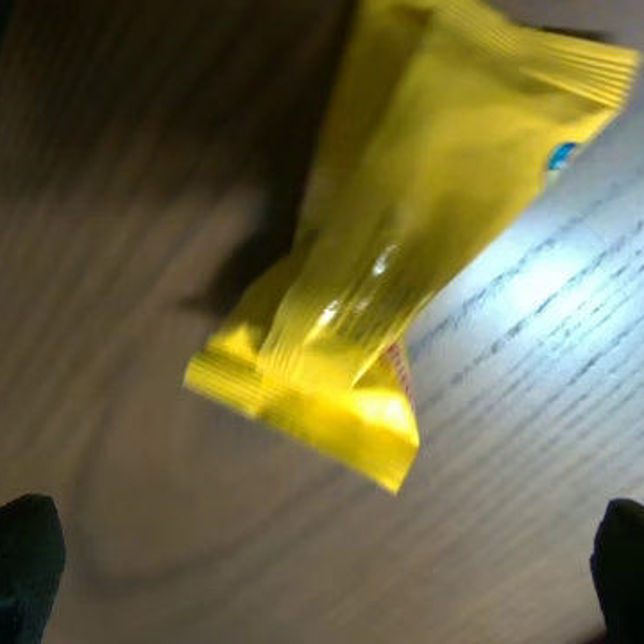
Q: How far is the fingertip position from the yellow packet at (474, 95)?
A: 0.097 meters, roughly.
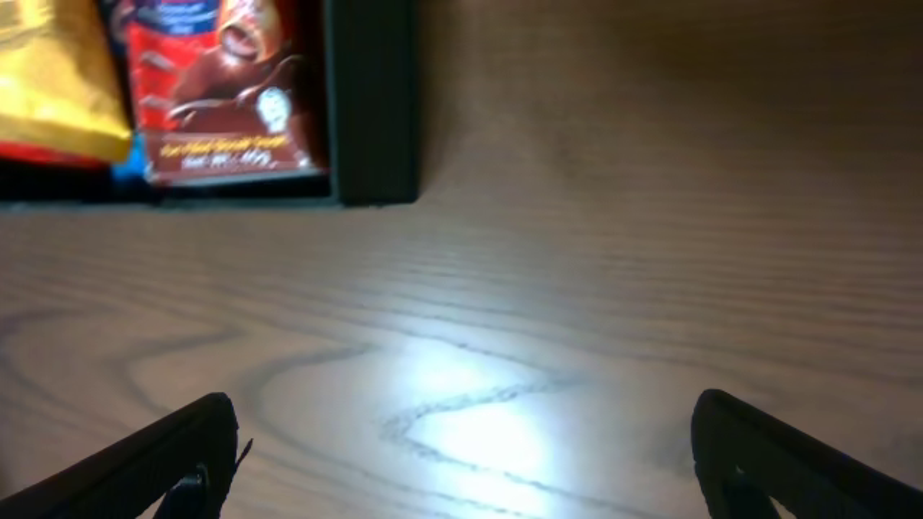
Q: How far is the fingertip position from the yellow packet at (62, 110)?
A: 0.195 meters, roughly.
